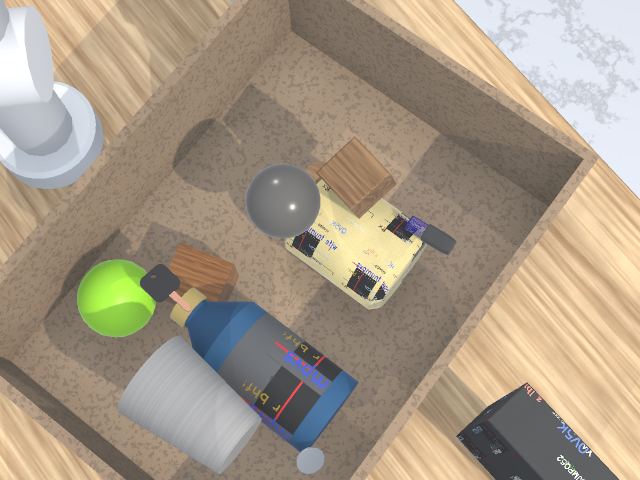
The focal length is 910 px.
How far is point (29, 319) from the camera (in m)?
0.745
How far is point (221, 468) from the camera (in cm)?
64.4
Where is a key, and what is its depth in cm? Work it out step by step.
Position in the image: (163, 285)
Edge pixels: (159, 301), (179, 280)
Span in the image = √((179 - 159)² + (301 - 280)²) = 29 px
Real span ≈ 2.2 cm
Distance from the camera = focal length × real span / span in the image = 910 × 2.2 / 29 = 69.0 cm
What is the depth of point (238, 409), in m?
0.644
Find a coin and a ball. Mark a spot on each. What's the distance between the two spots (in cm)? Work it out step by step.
Coin: pixel (310, 460), depth ≈ 67.2 cm
Ball: pixel (283, 201), depth ≈ 66.3 cm
Gap across the image ≈ 19.1 cm
Depth gap = 67.2 - 66.3 = 0.9 cm
Total distance = √(gap across the image² + depth gap²) = √(19.1² + 0.9²) = 19.1 cm
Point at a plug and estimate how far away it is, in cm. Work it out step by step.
Position in the image: (431, 235)
Edge pixels: (408, 221), (452, 248)
Span in the image = √((452 - 408)² + (248 - 221)²) = 52 px
Real span ≈ 4.0 cm
Distance from the camera = focal length × real span / span in the image = 910 × 4.0 / 52 = 70.0 cm
